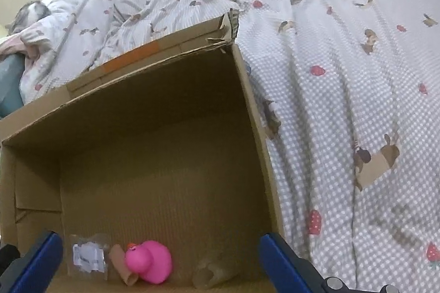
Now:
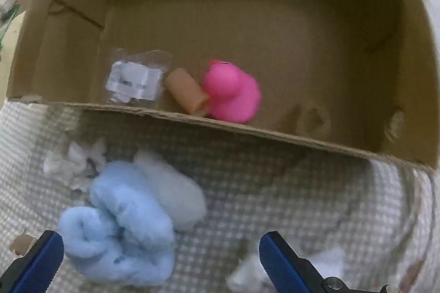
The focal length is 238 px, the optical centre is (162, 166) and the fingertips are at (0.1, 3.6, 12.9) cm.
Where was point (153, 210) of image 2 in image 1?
out of view
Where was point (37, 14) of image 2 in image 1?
[7, 226]
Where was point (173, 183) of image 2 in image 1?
out of view
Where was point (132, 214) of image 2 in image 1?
out of view
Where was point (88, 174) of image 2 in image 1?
out of view
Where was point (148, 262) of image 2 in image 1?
out of view
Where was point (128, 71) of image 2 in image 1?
[83, 251]
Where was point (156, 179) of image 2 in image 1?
out of view
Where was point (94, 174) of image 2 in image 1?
out of view
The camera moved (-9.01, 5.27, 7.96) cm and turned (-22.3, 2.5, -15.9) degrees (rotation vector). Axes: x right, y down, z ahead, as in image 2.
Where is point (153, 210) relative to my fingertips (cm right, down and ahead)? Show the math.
Same point in image 1: out of view, so can't triangulate
Depth by eye ≈ 12.4 cm
Right of the camera = (x - centre x) · depth / focal length = (153 - 162) · 12.4 / 238 = -0.5 cm
Down from the camera = (y - centre y) · depth / focal length = (210 - 166) · 12.4 / 238 = 2.3 cm
From the fingertips = (right, down, depth) - fingertips = (-0.5, 2.3, 12.4) - (0.1, 3.6, 12.9) = (-0.6, -1.3, -0.5) cm
Would the fingertips close on that exact spot? maybe
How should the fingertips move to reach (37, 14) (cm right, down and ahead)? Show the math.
Same point in image 1: (7, 226)
Lens distortion: too large to triangulate
Depth by eye ≈ 14.7 cm
Right of the camera ≈ -10.4 cm
Down from the camera ≈ -12.8 cm
From the fingertips = (right, down, depth) - fingertips = (-10.4, -12.8, 14.7) - (0.1, 3.6, 12.9) = (-10.5, -16.4, 1.8) cm
Would the fingertips close on that exact spot? no
